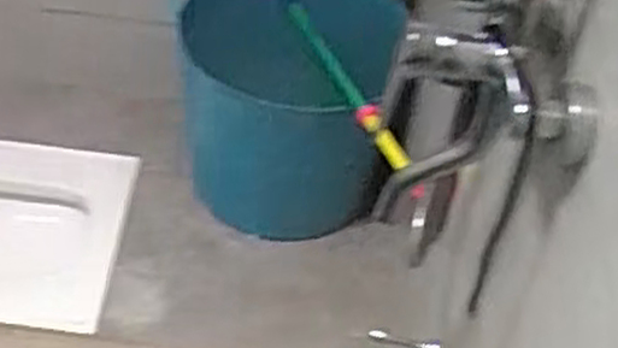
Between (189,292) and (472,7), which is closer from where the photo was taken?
(472,7)

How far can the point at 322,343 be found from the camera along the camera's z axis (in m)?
1.542

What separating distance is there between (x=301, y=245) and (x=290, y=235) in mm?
29

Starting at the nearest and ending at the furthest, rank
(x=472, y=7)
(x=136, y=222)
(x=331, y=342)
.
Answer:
(x=472, y=7)
(x=331, y=342)
(x=136, y=222)

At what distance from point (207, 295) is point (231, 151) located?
249 mm

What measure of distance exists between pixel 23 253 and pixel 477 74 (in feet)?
3.660

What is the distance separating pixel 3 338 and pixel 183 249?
33.2 centimetres

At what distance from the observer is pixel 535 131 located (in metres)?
0.710

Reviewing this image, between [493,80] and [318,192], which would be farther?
[318,192]

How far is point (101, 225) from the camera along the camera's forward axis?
1.690m

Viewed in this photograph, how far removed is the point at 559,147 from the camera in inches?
28.05

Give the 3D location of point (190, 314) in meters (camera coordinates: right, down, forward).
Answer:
(-0.197, 0.235, 1.601)

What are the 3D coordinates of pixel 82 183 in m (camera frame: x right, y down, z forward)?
(-0.419, 0.018, 1.763)

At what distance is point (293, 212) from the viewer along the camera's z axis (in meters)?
1.634

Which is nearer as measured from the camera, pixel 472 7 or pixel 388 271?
pixel 472 7

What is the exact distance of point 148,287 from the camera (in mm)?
1664

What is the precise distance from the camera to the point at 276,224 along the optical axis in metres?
1.659

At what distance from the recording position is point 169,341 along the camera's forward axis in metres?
1.590

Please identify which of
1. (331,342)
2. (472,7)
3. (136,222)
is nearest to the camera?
(472,7)

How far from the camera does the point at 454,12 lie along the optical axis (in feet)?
2.380

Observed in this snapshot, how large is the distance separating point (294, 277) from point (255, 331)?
11.5 cm

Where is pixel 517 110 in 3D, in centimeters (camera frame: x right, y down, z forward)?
(14.9, -4.6, 70.0)

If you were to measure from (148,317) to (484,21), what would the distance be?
41.30 inches
